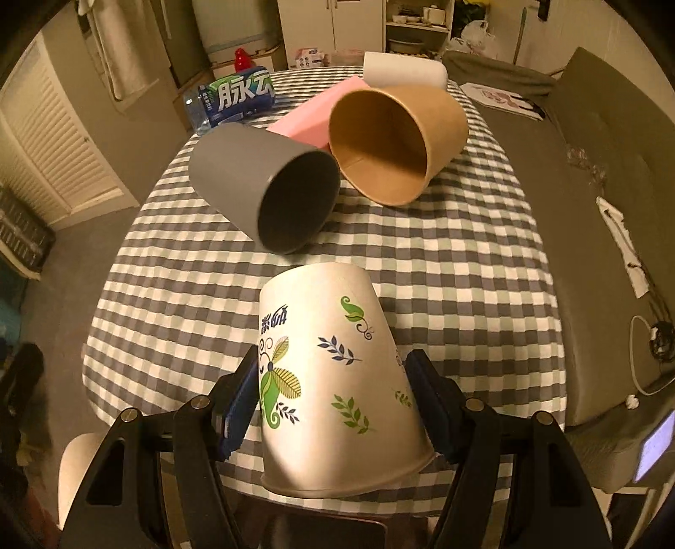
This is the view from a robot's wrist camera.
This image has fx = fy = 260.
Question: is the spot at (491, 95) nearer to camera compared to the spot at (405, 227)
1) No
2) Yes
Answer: 1) No

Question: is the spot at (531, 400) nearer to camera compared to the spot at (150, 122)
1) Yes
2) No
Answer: 1) Yes

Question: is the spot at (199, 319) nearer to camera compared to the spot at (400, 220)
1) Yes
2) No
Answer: 1) Yes

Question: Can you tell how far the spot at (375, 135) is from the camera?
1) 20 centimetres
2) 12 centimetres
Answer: 1) 20 centimetres

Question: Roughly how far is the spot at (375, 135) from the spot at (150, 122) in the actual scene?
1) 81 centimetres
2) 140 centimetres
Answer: 2) 140 centimetres

